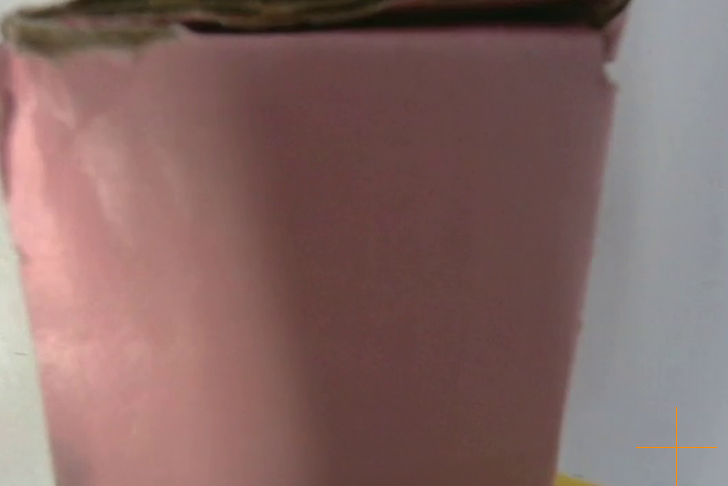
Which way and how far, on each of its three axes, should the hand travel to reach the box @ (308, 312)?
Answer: Left: 0.1 cm / up: 4.7 cm / back: 2.6 cm
